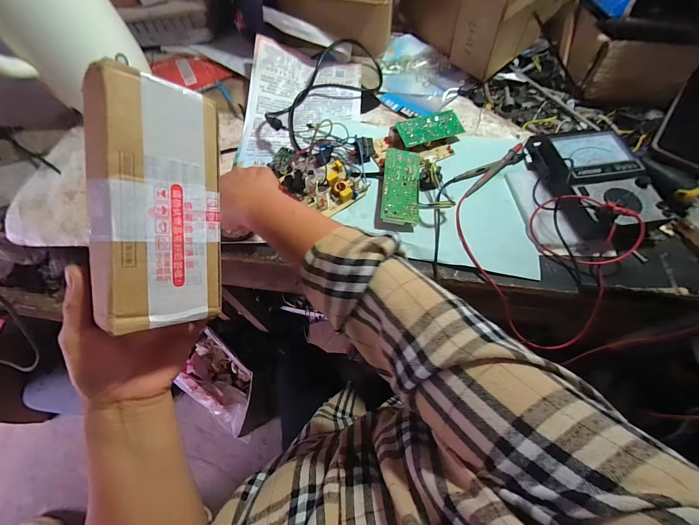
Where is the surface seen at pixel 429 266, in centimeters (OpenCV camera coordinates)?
(10.9, 0.6, 40.2)

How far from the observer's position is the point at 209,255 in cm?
24.8

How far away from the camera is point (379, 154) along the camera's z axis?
48.8cm

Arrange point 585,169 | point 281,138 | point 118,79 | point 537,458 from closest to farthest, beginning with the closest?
point 537,458 → point 118,79 → point 585,169 → point 281,138

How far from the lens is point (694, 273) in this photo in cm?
41.9

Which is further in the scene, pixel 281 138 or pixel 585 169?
pixel 281 138

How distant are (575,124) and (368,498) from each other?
1.992 feet

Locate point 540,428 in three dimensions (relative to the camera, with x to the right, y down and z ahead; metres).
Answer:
(0.106, 0.092, 0.164)

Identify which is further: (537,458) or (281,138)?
(281,138)

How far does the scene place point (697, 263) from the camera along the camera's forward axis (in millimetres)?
399

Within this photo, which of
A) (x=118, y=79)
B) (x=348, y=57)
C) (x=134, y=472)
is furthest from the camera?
(x=348, y=57)

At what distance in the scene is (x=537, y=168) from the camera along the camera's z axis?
0.449 m

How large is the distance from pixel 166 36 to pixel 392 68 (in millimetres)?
491

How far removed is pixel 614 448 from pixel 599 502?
0.094 ft

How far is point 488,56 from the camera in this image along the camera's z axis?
1.631 feet

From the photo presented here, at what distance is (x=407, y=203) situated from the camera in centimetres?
42.3

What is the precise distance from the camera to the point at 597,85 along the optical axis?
0.475m

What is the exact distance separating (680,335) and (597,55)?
48.0cm

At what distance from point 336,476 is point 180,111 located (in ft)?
1.090

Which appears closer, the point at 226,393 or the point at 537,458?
the point at 537,458

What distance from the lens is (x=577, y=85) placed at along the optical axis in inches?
19.29

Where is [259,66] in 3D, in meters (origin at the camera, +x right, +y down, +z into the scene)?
(-0.164, -0.359, 0.538)

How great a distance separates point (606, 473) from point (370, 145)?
44.5 centimetres
